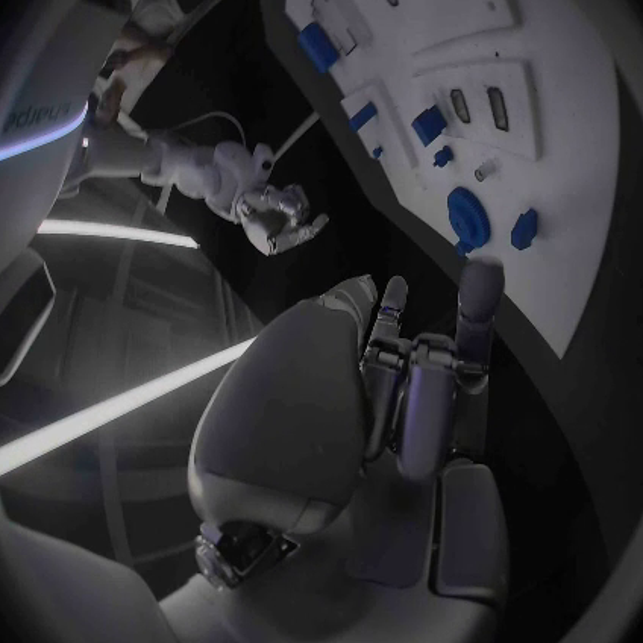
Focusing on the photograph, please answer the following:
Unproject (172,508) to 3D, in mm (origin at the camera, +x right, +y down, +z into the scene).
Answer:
(-1437, 1438, 1345)

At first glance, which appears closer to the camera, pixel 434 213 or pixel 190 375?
pixel 434 213

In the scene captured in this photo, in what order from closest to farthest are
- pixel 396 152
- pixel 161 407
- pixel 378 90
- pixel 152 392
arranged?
pixel 378 90 < pixel 396 152 < pixel 152 392 < pixel 161 407

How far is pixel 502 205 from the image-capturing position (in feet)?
0.353

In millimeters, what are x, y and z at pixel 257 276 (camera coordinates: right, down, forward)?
(-494, -272, 1505)

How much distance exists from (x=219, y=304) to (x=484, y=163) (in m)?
3.801

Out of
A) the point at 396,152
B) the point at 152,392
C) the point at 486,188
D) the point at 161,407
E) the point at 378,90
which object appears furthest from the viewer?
the point at 161,407

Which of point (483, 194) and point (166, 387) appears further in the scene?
point (166, 387)

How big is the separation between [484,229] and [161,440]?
256.9 cm

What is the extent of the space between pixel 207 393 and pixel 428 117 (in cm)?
278.2

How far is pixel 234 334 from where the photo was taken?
330.5 centimetres

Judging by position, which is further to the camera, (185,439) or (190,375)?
(185,439)

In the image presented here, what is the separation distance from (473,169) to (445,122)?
3.9 cm

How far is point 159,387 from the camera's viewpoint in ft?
3.762

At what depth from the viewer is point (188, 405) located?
205.6 cm

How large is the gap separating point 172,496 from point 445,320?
8.286 feet

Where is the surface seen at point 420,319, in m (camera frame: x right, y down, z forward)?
(0.535, -0.008, 1.026)

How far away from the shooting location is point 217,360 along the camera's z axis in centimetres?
167.3

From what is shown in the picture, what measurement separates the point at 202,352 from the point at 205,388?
1.676ft

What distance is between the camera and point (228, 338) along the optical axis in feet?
10.310

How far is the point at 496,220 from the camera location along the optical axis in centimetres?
12.5

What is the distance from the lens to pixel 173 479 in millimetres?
1424

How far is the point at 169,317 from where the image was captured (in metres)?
2.418
